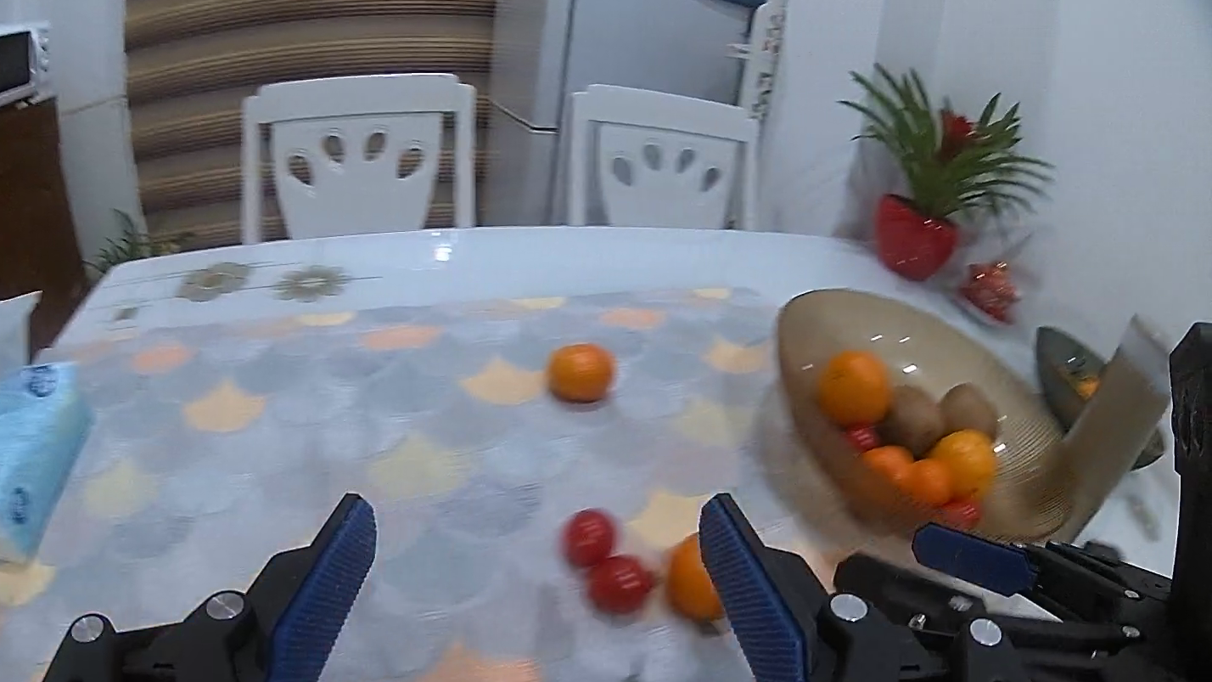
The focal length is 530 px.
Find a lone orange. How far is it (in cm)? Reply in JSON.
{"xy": [582, 370], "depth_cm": 34.0}
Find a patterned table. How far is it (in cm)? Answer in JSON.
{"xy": [235, 454], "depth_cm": 27.9}
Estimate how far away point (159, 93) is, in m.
1.231
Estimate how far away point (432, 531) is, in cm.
25.8
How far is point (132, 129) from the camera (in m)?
1.258
